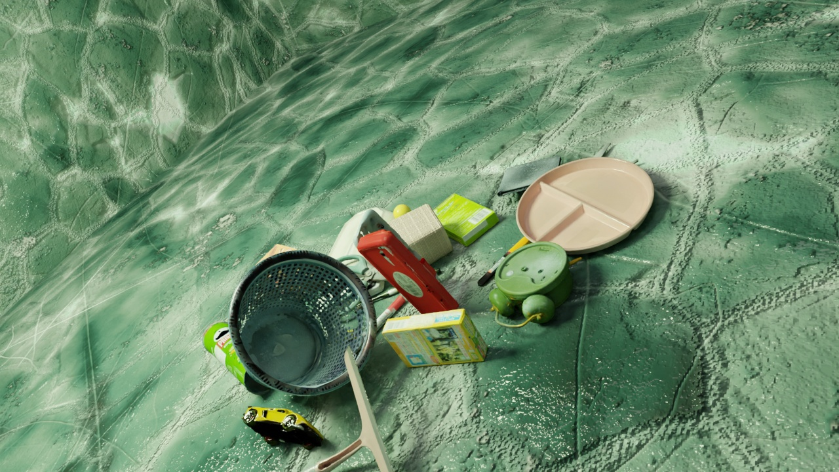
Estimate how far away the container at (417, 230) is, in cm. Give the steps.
Opposite edges: (407, 212), (437, 260)
Physical span across the line of sight ≈ 10.9 cm
Span in pixels = √((437 - 407)² + (260 - 212)²) = 57 px
Focal length ≈ 600 px
Depth = focal length × physical span / span in pixels = 600 × 10.9 / 57 = 114.7 cm
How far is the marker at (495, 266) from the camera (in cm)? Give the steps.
Opposite edges: (478, 285), (527, 238)
Physical span across the line of sight ≈ 11.8 cm
Span in pixels = √((527 - 478)² + (285 - 238)²) = 68 px
Depth = focal length × physical span / span in pixels = 600 × 11.8 / 68 = 104.1 cm
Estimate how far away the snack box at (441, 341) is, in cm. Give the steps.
Opposite edges: (387, 341), (479, 332)
Physical span across the line of sight ≈ 14.0 cm
Span in pixels = √((479 - 387)² + (341 - 332)²) = 92 px
Depth = focal length × physical span / span in pixels = 600 × 14.0 / 92 = 91.3 cm
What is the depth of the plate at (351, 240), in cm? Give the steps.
Opposite edges: (365, 209), (365, 280)
Physical span across the line of sight ≈ 15.7 cm
Span in pixels = 280 - 209 = 71 px
Depth = focal length × physical span / span in pixels = 600 × 15.7 / 71 = 132.7 cm
